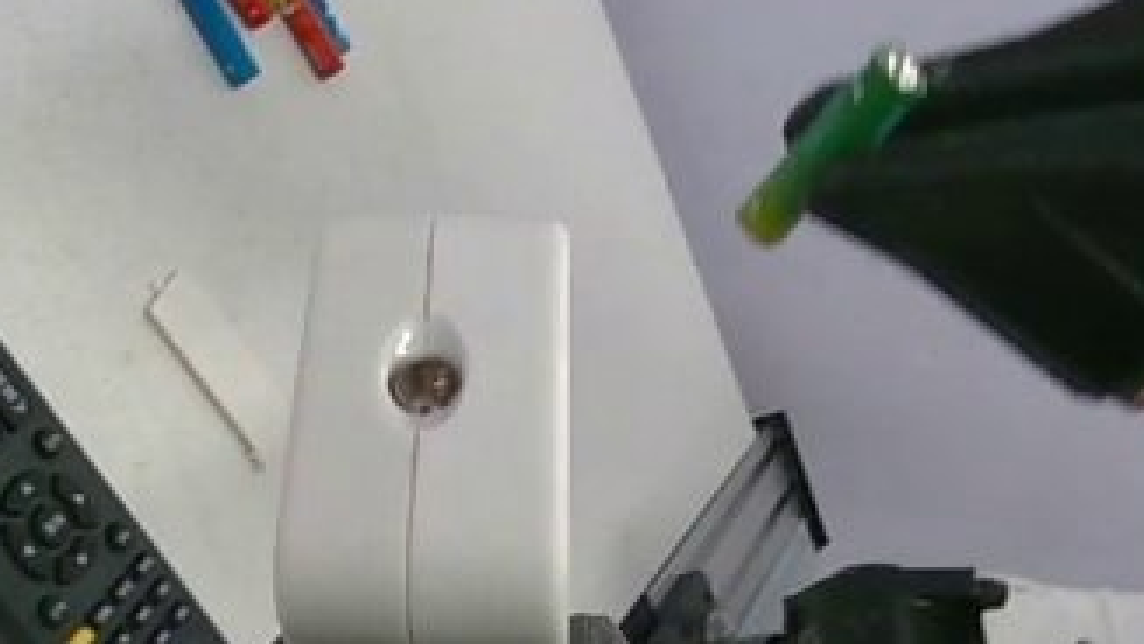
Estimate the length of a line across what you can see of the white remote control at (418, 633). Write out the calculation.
True size ≈ 1.9 cm
Endpoints: (281, 633), (568, 633)
Size in the image = 568 − 281 = 287 px
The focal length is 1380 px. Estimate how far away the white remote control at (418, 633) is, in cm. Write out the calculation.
Depth = focal length × true size / size in the image = 1380 × 1.9 / 287 = 9.1 cm
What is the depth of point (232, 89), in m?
0.455
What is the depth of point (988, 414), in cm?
81.2
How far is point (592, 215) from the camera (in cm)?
69.6
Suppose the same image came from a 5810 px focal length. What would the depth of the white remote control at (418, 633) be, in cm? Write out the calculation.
Depth = focal length × true size / size in the image = 5810 × 1.9 / 287 = 38.5 cm
